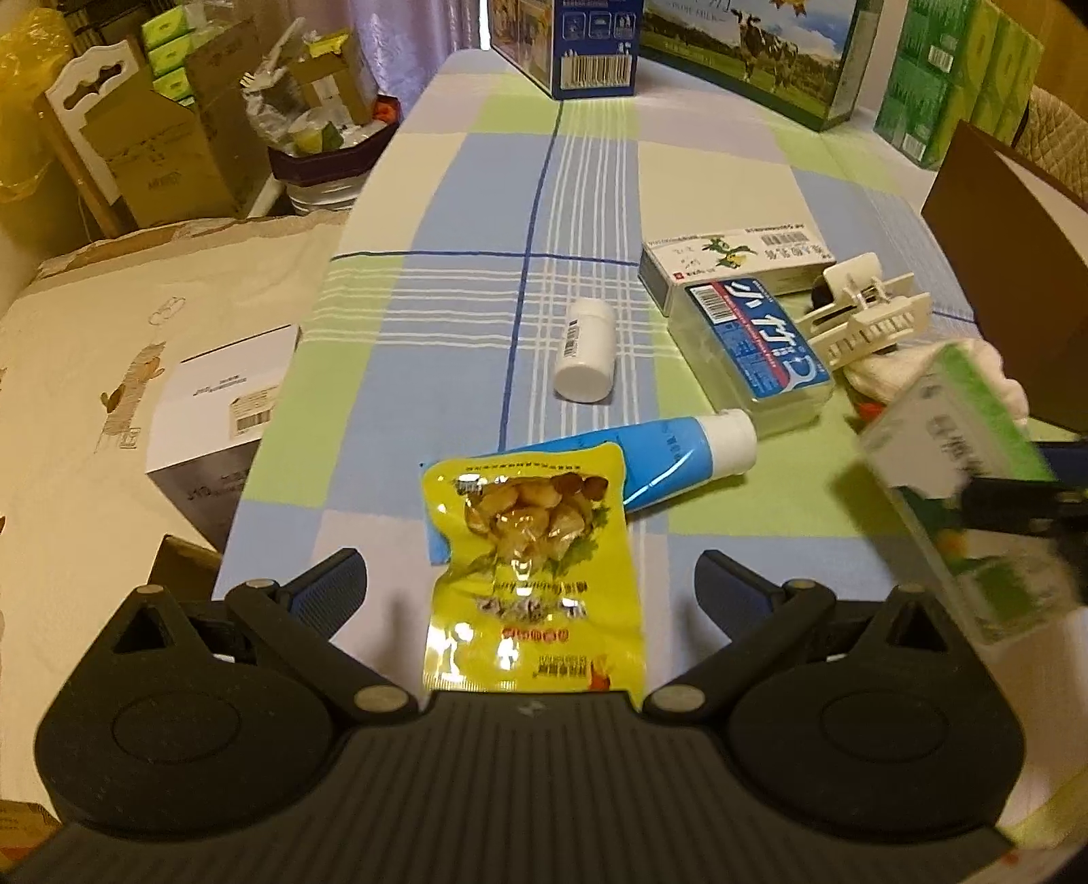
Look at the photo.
in the frame, does the white carton near (735, 262) sit left or right of the white box near (217, 407)?
right
On screen, relative to the white box near (217, 407), is the yellow snack packet up or down?
down
Which side of the image would the yellow snack packet move toward on its way to the white carton near (735, 262), the left or the right?
right
To get to the white bottle in this view, which way must the white box near (217, 407) slide, left or right?
right
Starting from the white carton near (735, 262), which way in the image do you go to reach the blue toothpaste tube: up or down?
down
one word, left or right: which side of the white box near (217, 407) is the cream hair clip on in the picture?
right
Do you think the white bottle is too wide for the gripper fingers if they open to 1 centimeter?
Yes.
